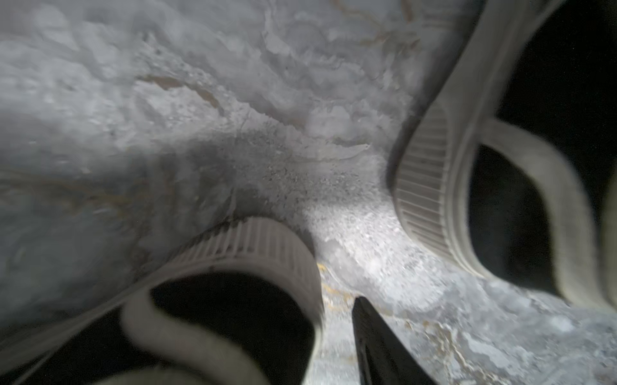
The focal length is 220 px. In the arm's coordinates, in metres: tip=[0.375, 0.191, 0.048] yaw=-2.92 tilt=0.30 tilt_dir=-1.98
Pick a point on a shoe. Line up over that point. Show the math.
Shoe: at (223, 314)
Spot straight below the gripper: (289, 261)
Error right in the picture ≈ -0.028 m
Error up in the picture ≈ 0.015 m, ignoring height (the point only appears below the landing spot because of the viewpoint)
Picture right, in the arm's axes = (cos(yaw), sin(yaw)) = (cos(-2.92), sin(-2.92)) = (-0.976, -0.220)
Picture up, in the arm's axes = (-sin(yaw), cos(yaw)) = (0.220, -0.976)
Move = error right · picture right + error up · picture up = -0.028 · (-0.976, -0.220) + 0.015 · (0.220, -0.976) = (0.031, -0.008) m
Target = tip + move = (0.375, 0.191) + (0.031, -0.008) = (0.406, 0.183) m
Length of the move = √(0.031² + (-0.008)²) = 0.032 m
Lined up to begin with (within 0.02 m)? 0.032 ≥ 0.02, so no
